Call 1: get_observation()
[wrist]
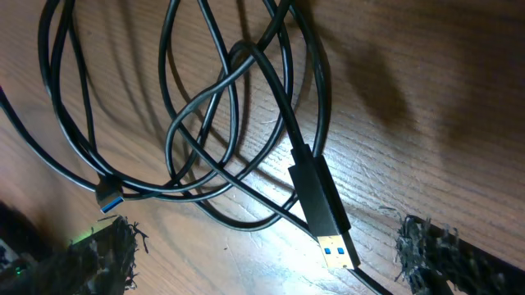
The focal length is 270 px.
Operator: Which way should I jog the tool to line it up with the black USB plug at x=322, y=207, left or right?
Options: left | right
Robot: right
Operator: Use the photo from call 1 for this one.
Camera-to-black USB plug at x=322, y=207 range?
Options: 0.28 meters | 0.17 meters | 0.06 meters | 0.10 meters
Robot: 0.10 meters
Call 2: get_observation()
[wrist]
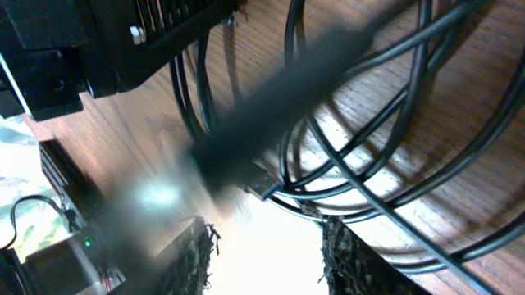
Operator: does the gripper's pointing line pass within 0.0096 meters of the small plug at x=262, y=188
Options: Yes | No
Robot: No
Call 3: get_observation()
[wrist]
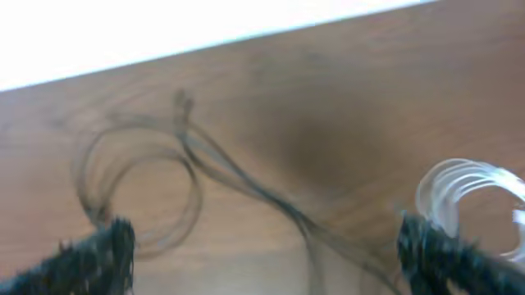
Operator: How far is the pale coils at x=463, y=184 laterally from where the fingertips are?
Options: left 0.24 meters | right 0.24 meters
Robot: right 0.24 meters
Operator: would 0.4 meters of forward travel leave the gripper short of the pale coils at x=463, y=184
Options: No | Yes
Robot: No
